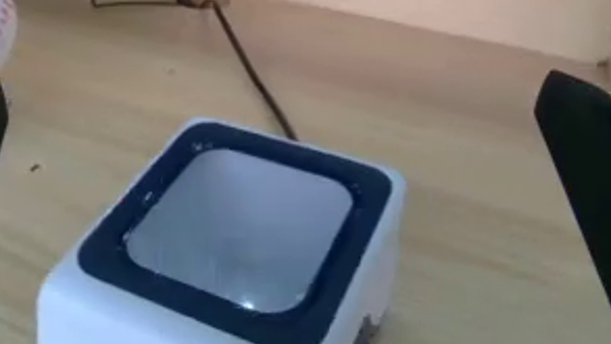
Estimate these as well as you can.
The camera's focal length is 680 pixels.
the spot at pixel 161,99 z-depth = 43.8 centimeters
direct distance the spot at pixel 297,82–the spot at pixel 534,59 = 18.5 centimeters
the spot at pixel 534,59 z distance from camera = 52.4 centimeters
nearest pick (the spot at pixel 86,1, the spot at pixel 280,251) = the spot at pixel 280,251
